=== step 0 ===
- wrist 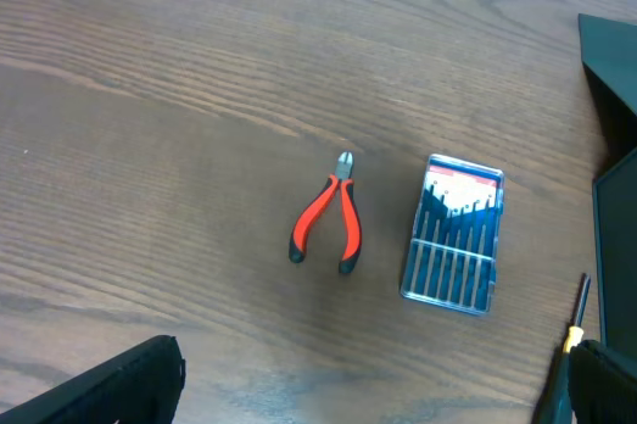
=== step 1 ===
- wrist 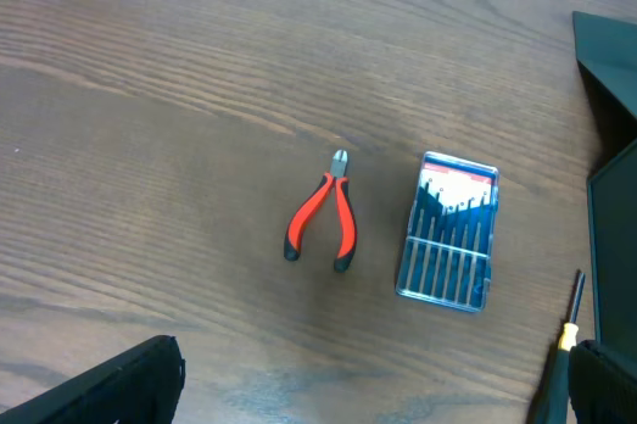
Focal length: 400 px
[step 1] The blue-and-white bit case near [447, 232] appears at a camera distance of 13.1 inches.
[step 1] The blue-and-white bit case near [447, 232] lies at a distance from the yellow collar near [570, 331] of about 4.9 inches.
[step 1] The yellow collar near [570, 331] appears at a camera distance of 12.2 inches.
